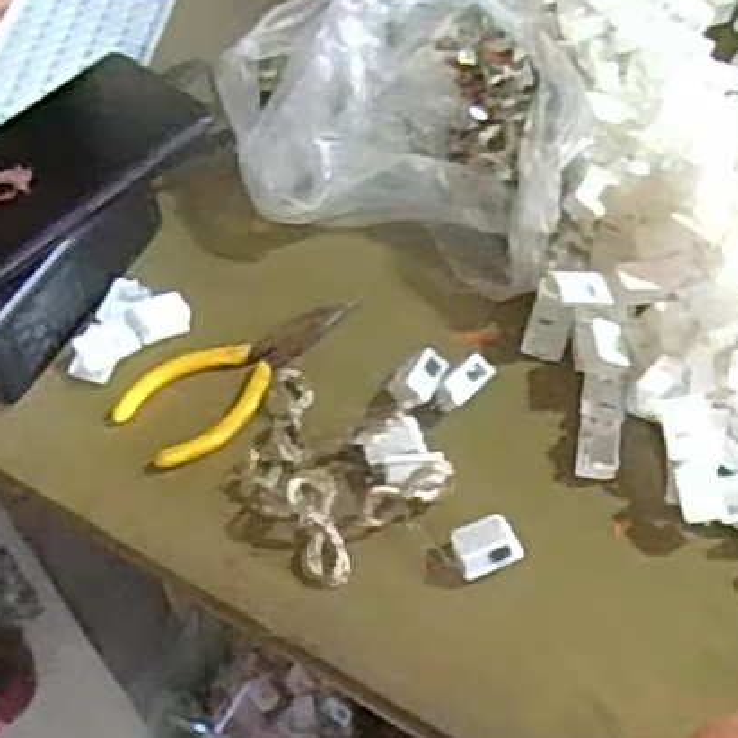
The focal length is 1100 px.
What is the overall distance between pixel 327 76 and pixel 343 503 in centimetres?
20.5

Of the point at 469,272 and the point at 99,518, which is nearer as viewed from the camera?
the point at 99,518

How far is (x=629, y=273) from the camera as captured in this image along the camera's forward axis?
0.508 metres

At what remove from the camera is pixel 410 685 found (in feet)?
1.449

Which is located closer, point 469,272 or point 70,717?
point 469,272

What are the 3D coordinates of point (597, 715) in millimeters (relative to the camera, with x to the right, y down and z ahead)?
(91, 138, 436)

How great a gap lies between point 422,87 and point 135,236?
0.178 metres

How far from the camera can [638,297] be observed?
510mm

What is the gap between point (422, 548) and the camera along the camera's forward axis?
18.51 inches

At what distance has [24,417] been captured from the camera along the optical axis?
0.508 metres

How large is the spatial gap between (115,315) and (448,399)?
0.167 m

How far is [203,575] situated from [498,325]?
7.25 inches

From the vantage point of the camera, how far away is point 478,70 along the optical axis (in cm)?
57.7

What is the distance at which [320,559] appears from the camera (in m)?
0.466

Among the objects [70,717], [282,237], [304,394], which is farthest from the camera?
[70,717]

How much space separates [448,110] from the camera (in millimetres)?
585

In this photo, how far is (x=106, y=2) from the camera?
0.663 metres

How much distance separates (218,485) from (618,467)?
0.180 metres

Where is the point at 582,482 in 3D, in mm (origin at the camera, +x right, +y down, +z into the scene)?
(97, 51, 495)

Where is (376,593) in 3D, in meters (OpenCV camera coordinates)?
(0.003, 0.095, 0.464)

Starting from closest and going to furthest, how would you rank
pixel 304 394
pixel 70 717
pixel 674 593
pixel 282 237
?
pixel 674 593 < pixel 304 394 < pixel 282 237 < pixel 70 717

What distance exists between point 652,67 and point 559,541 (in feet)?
0.884

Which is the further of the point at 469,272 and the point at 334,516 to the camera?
the point at 469,272
